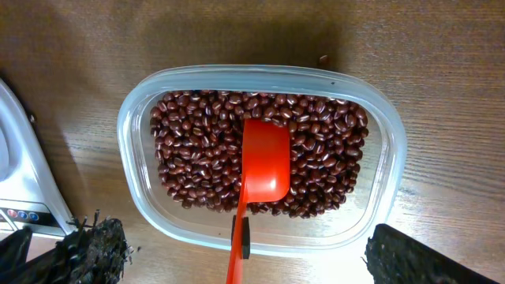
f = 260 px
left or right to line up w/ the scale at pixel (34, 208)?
Left, judging by the image.

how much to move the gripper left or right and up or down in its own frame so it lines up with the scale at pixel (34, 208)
Go 23.2 cm left and 10.7 cm down.

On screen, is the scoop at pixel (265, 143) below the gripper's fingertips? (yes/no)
No.

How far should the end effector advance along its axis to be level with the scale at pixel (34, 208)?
Something like 14.3 cm.

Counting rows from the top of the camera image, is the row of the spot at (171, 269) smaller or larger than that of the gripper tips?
The row number is larger for the spot at (171, 269).

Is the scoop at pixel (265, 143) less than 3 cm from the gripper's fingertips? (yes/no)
no

